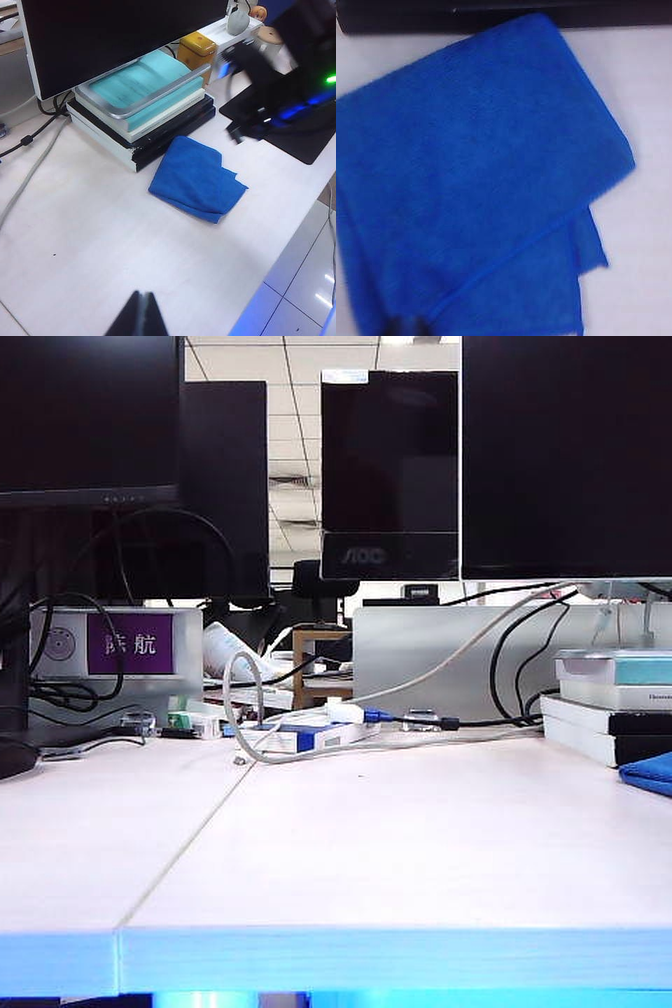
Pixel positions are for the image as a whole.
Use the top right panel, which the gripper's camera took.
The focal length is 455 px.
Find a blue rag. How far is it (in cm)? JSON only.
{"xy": [469, 190], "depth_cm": 28.2}
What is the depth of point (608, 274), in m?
0.289
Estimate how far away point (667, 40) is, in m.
0.311
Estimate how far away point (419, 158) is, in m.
0.283
